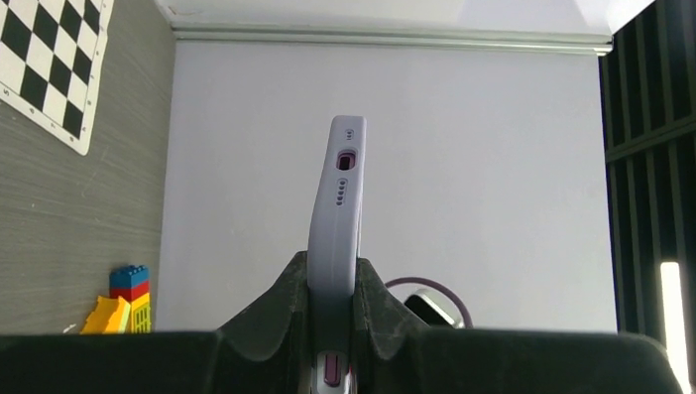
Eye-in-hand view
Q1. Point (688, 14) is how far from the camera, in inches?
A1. 85.0 inches

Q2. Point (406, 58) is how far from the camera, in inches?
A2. 37.3 inches

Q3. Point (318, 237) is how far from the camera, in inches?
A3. 4.4 inches

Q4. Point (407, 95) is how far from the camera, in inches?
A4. 36.7 inches

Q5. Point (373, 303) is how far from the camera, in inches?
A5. 3.8 inches

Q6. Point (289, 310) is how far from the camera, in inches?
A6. 3.6 inches

